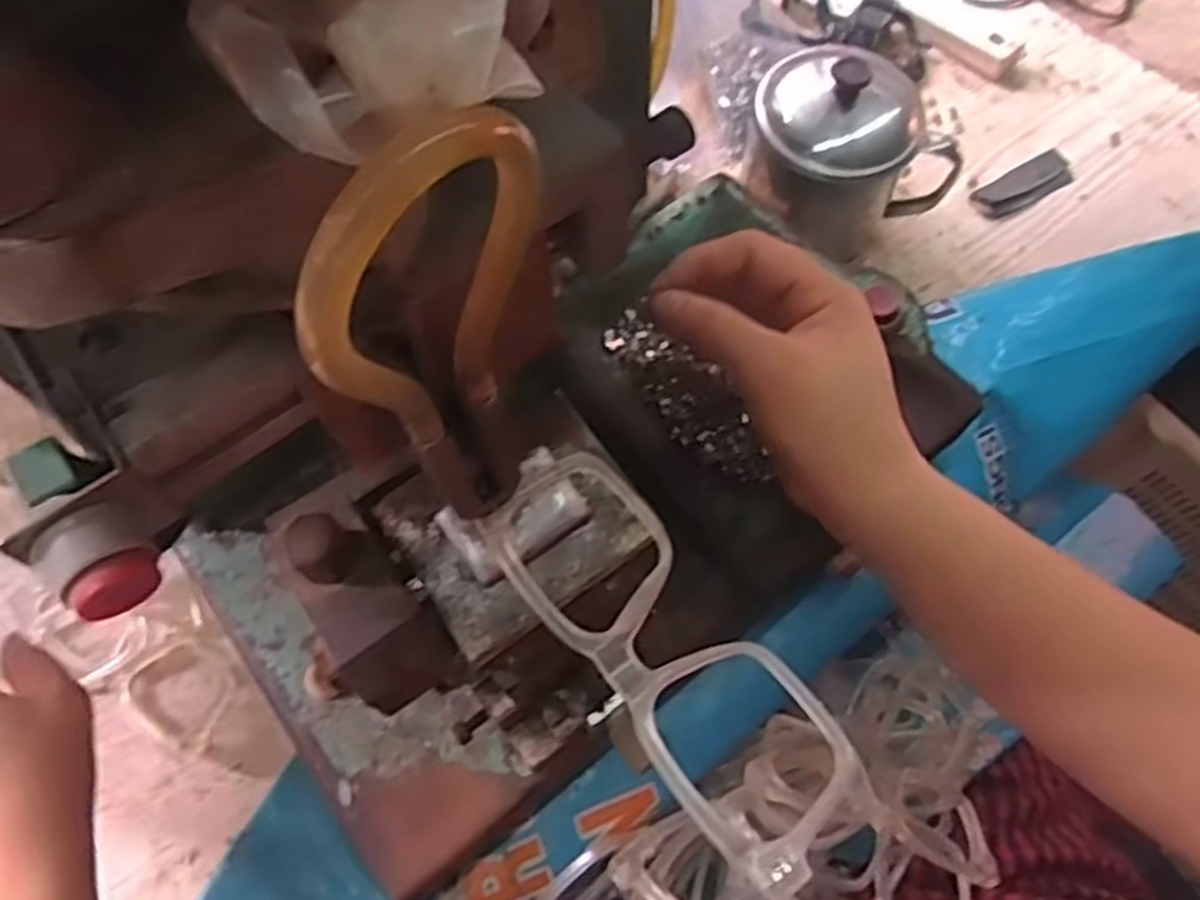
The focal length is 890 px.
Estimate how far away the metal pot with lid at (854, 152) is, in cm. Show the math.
Edges: (800, 48), (917, 214)
True span ~ 11.9 cm
Apparent span = sqrt((917 - 800)**2 + (214 - 48)**2) = 203 px
Depth = focal length * true span / apparent span = 890 * 11.9 / 203 = 52.2 cm
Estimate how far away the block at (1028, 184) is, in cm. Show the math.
Edges: (979, 211), (1067, 161)
True span ~ 6.6 cm
Apparent span = sqrt((1067 - 979)**2 + (211 - 161)**2) = 101 px
Depth = focal length * true span / apparent span = 890 * 6.6 / 101 = 58.2 cm
